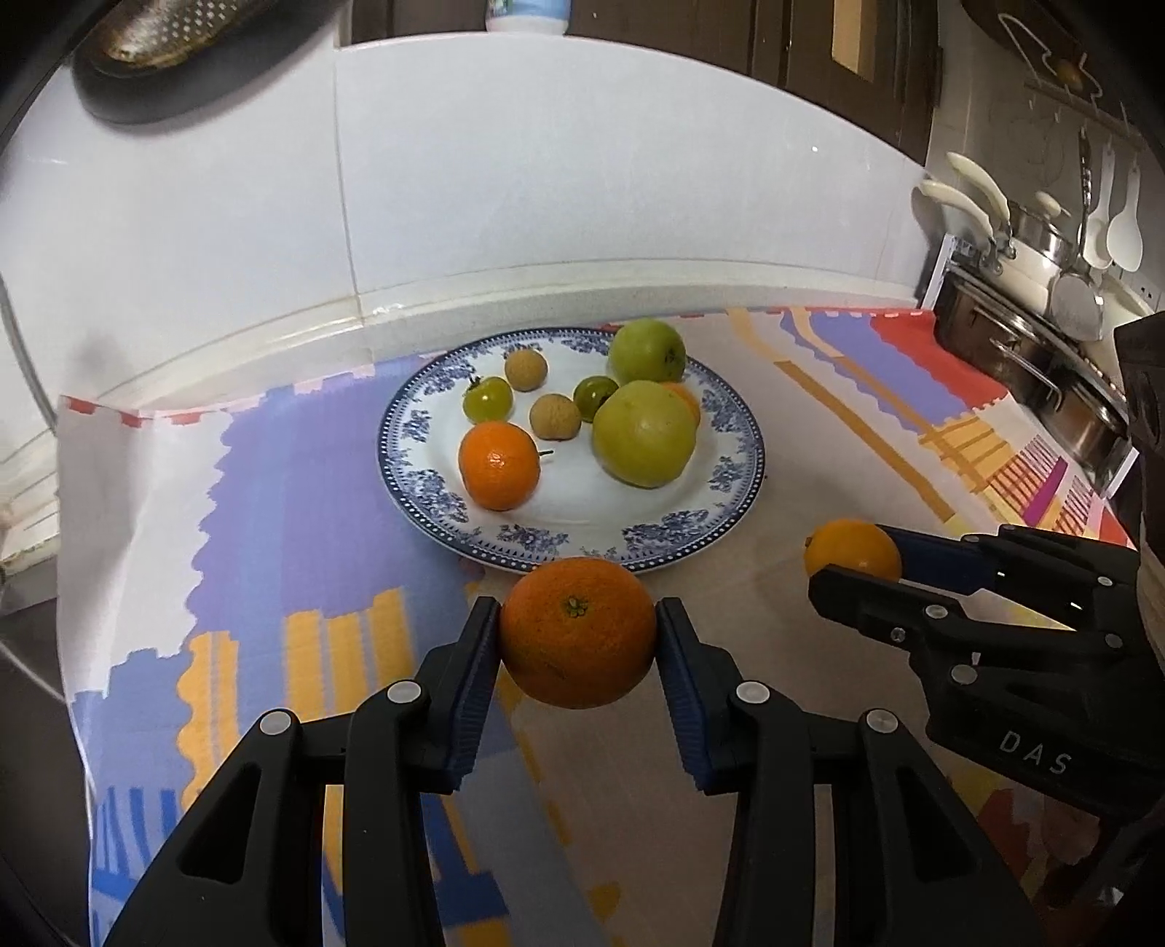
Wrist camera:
As far as I can tell, the small brown round fruit at column 555, row 419 is 23.7 cm from the camera.
Edge to edge, the small brown round fruit at column 555, row 419 spans 2.7 cm.
The estimated depth of the blue-and-white plate at column 580, row 511 from the camera is 21.1 cm.
